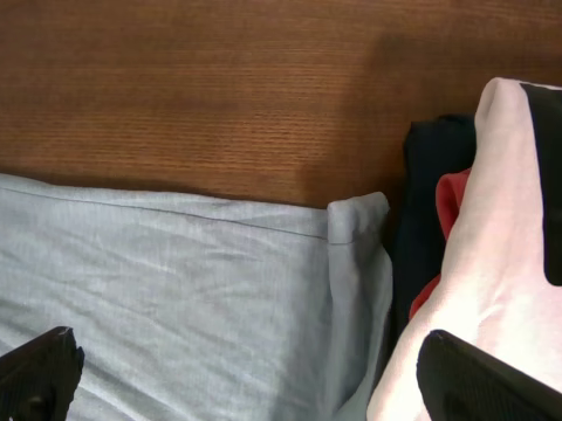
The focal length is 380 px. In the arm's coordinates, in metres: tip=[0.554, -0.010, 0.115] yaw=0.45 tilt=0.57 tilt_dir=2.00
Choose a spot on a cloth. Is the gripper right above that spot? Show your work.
Cloth: pixel (219, 296)
Where the gripper would land: (245, 301)
Offset right in the picture ≈ -0.014 m
Offset up in the picture ≈ 0.002 m
Picture right, in the arm's axes = (cos(yaw), sin(yaw)) = (cos(0.45), sin(0.45)) = (0.900, 0.435)
Picture up, in the arm's axes = (-sin(yaw), cos(yaw)) = (-0.435, 0.900)
Move = offset right × picture right + offset up × picture up = -0.014 × (0.900, 0.435) + 0.002 × (-0.435, 0.900) = (-0.013, -0.004) m
Goal = tip + move = (0.554, -0.010) + (-0.013, -0.004) = (0.541, -0.014) m
Length of the move = √((-0.013)² + (-0.004)²) = 0.014 m
Lined up (within 0.02 m)? 0.014 < 0.02, so yes
